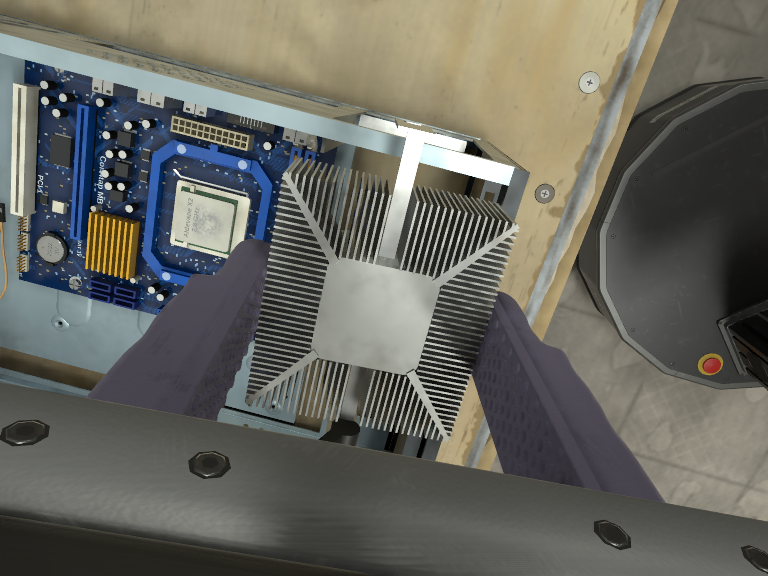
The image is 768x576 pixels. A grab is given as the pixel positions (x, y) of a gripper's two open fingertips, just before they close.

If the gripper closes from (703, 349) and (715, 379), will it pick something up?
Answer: Yes

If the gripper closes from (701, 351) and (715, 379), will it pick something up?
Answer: Yes

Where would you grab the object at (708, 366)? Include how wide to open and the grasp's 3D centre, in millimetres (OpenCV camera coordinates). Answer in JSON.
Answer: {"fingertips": [[701, 353], [719, 375]], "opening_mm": 63, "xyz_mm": [642, 150, 1104]}

